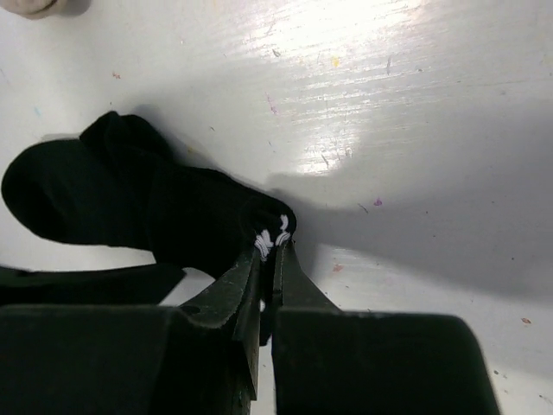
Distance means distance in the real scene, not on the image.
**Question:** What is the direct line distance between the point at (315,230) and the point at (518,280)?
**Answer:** ~7.8 centimeters

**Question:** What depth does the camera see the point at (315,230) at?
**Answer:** ~15.3 centimeters

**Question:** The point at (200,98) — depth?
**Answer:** ~15.3 centimeters

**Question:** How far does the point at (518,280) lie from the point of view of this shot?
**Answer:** ~11.6 centimeters

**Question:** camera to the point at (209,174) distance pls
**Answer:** ~16.9 centimeters

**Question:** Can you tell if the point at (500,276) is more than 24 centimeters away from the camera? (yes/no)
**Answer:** no

